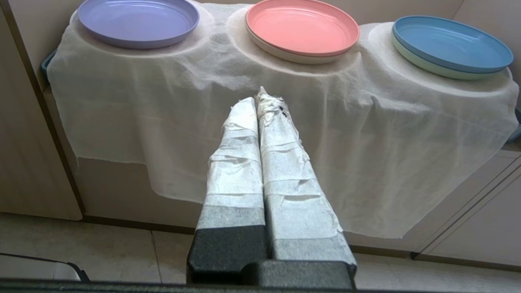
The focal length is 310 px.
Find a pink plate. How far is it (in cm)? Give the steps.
Location: (302, 25)
Opposite edges: (246, 15), (357, 37)
Size in the image = sqrt((357 - 246)^2 + (37 - 15)^2) = 113 px
Actual size ≈ 19.6 cm
Distance = focal length * actual size / size in the image = 310 * 19.6 / 113 = 53.8 cm
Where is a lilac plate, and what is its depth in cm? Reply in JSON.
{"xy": [138, 18], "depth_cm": 54.5}
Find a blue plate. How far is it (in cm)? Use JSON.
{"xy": [452, 43], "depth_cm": 58.4}
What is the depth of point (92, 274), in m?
0.699
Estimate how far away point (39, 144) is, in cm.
54.4
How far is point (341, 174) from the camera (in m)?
0.542
